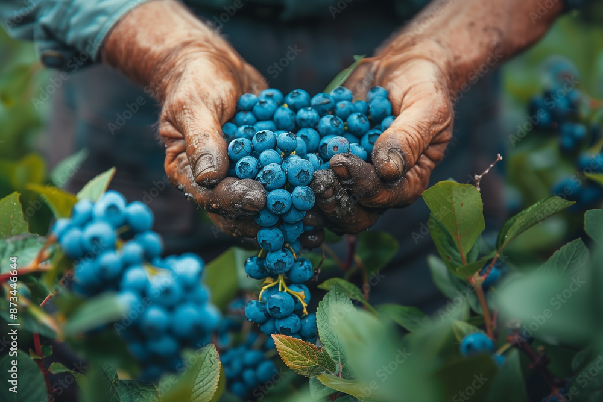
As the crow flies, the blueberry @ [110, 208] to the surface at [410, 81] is 0.287 m.
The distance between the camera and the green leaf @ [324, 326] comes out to 0.367 m.
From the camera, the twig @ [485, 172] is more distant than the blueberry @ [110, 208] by 0.101 m.
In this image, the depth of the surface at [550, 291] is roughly 0.302 m.
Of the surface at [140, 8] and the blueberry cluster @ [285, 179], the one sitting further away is the surface at [140, 8].
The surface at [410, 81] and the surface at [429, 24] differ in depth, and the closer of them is the surface at [410, 81].
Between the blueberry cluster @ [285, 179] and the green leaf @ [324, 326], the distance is 0.094 m.
